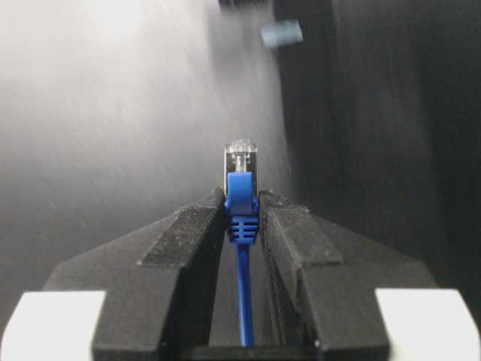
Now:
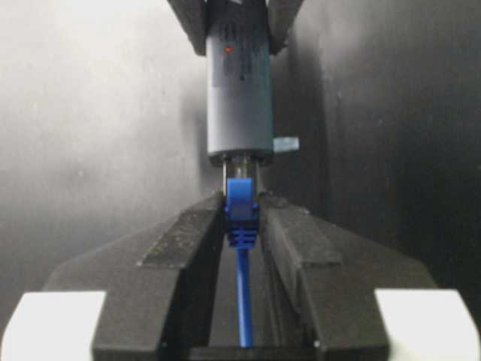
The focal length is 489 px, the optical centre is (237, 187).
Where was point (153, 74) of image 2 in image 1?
out of view
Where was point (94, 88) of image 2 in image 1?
out of view
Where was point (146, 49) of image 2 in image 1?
out of view
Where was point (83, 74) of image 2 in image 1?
out of view
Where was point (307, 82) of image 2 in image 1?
out of view
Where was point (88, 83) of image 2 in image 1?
out of view
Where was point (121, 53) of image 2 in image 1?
out of view
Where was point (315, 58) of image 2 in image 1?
out of view
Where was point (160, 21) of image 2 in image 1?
out of view
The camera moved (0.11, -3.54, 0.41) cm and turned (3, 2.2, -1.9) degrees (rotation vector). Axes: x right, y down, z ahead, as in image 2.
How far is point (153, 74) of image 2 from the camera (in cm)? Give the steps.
Same point in image 1: out of view, so can't triangulate
Depth by eye ≈ 24.0 cm
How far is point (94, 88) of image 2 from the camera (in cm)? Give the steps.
Same point in image 1: out of view, so can't triangulate
Depth by eye ≈ 24.1 cm
